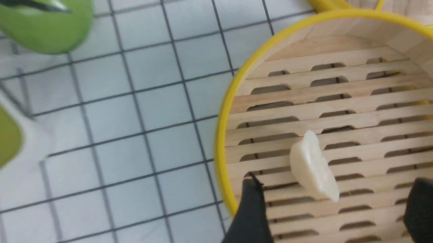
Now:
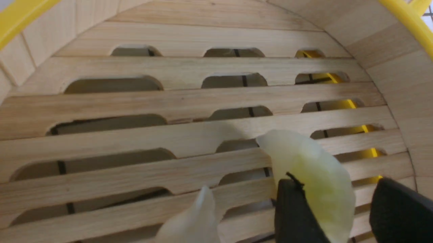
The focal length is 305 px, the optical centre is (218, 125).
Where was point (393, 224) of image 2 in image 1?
on the gripper
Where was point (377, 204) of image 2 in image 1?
on the gripper
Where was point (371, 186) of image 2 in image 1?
[418, 139]
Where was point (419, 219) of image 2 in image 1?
on the gripper
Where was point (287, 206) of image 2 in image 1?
on the gripper
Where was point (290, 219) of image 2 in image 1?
on the gripper
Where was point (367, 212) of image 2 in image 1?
on the gripper
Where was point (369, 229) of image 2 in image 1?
on the gripper
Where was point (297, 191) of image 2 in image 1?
on the gripper
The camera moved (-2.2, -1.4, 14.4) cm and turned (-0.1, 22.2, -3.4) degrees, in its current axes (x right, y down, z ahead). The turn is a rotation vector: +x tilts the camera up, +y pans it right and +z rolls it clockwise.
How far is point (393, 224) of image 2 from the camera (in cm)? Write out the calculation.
Same point in image 1: it moves with the camera, so can't triangulate
Depth ≈ 10.0 cm
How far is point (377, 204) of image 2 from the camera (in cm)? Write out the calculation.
Same point in image 1: it moves with the camera, so can't triangulate
Depth ≈ 10.9 cm
